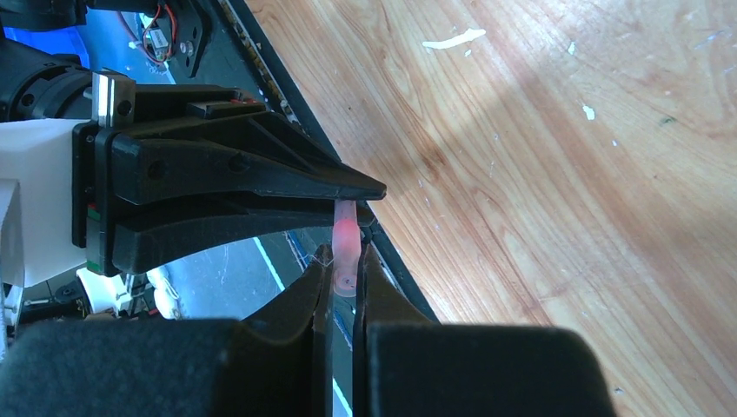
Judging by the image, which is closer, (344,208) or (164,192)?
(164,192)

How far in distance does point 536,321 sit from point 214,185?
0.551ft

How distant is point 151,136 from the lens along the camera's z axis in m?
0.133

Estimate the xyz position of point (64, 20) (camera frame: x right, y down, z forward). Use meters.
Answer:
(-0.254, -0.157, 0.314)

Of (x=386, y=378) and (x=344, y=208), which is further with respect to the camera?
(x=344, y=208)

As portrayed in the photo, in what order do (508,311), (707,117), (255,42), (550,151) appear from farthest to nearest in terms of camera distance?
(255,42), (508,311), (550,151), (707,117)

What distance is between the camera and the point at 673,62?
0.128 m

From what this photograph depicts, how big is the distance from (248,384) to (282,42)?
0.890 ft

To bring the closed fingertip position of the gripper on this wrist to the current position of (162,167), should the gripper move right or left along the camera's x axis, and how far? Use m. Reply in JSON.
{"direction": "left", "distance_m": 0.067}

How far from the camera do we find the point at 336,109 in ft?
0.818

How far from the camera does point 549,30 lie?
0.495ft

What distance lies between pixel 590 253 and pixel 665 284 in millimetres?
28

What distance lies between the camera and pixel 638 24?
0.131m

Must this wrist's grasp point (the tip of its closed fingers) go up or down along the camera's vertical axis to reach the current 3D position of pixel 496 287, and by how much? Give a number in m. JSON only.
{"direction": "down", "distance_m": 0.024}

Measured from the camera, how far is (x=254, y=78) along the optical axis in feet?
1.012

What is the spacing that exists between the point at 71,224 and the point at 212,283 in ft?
1.284

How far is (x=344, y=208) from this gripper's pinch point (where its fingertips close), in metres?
0.036

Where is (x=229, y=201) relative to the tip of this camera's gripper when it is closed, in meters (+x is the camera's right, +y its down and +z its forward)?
(-0.055, -0.022, 0.017)

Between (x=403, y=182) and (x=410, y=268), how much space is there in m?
0.057

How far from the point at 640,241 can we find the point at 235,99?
198mm

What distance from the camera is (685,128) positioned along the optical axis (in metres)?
0.130

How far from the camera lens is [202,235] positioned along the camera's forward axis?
6.24 inches

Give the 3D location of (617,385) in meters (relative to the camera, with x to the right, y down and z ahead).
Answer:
(0.116, 0.082, 0.170)

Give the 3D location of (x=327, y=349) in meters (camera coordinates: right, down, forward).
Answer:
(-0.008, 0.029, 0.075)

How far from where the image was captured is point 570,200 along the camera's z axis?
0.163 metres

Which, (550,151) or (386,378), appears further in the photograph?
(550,151)

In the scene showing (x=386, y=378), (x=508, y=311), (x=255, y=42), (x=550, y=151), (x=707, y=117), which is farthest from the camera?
(x=255, y=42)
